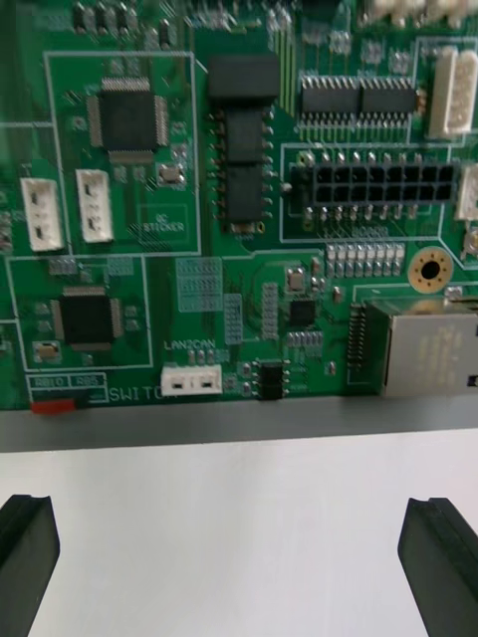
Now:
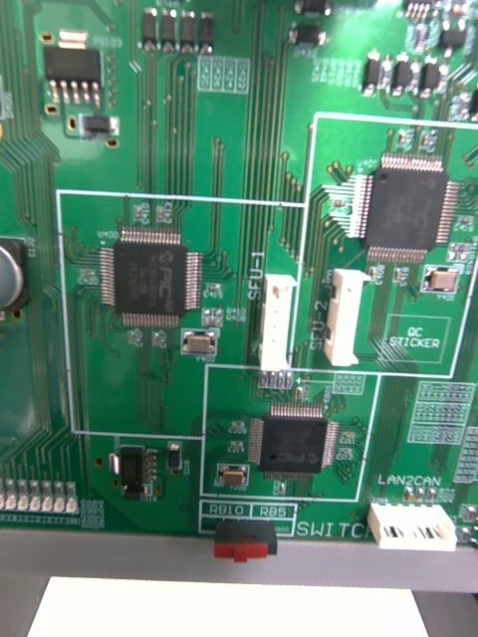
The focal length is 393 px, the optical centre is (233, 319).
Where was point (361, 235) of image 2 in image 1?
[101, 143]
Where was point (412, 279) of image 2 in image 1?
[149, 175]
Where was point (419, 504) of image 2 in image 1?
[203, 364]
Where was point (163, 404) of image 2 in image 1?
out of view
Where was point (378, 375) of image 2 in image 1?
[142, 256]
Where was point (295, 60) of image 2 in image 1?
[19, 11]
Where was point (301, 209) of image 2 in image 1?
[50, 127]
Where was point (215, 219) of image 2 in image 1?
out of view
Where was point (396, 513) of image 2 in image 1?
[182, 371]
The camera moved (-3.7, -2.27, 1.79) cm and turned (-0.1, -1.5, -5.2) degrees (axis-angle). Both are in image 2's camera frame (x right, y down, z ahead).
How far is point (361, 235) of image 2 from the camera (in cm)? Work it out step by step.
In image 1: (101, 143)
Lens distortion: small
Without the rotation = (101, 143) rotated by (0.1, 1.5, 5.2) degrees = (129, 133)
Shift in x = 129 - 361 = -232 px
Pixels from centre = 129 - 233 = -104 px
Depth = (focal length * move right - pixels from centre * move ahead) / shift = (393 * (-3.7) - (-104) * 1.79) / (-232) = (-1454.1 - (-186.16)) / (-232) = -1267.94 / (-232) = 5.5 cm
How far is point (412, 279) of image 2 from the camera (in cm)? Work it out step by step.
In image 1: (149, 175)
Lens distortion: small
Without the rotation = (149, 175) rotated by (0.1, 1.5, 5.2) degrees = (173, 168)
Shift in x = 173 - 412 = -239 px
Pixels from centre = 173 - 233 = -60 px
Depth = (focal length * move right - pixels from centre * move ahead) / shift = (393 * (-3.7) - (-60) * 1.79) / (-239) = (-1454.1 - (-107.4)) / (-239) = -1346.7 / (-239) = 5.6 cm
